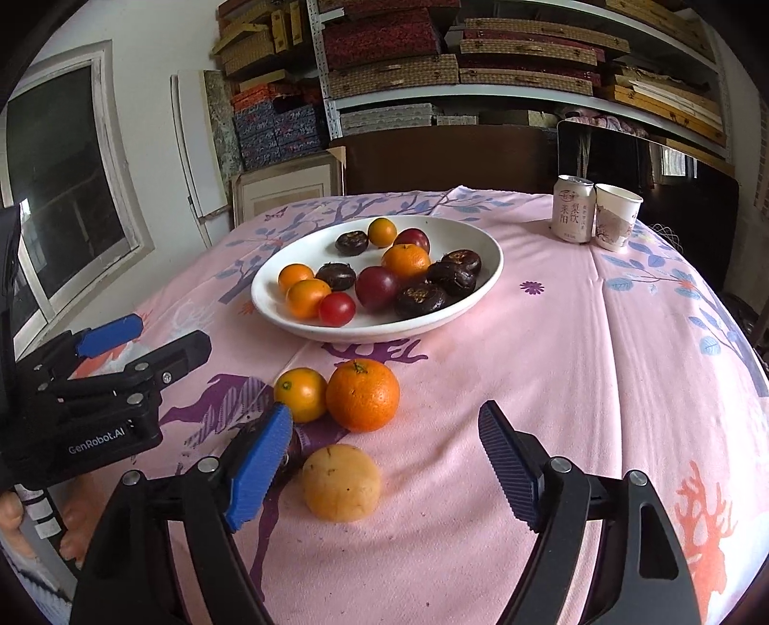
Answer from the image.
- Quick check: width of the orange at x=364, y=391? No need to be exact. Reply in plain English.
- Maybe 0.04m.
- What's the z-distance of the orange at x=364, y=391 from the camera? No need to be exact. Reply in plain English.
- Close to 0.16m.
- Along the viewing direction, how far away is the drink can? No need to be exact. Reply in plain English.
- I'd estimate 0.31m.
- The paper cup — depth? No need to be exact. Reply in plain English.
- I'd estimate 0.27m.
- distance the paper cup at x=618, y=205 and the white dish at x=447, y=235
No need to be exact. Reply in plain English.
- Looks like 0.24m.
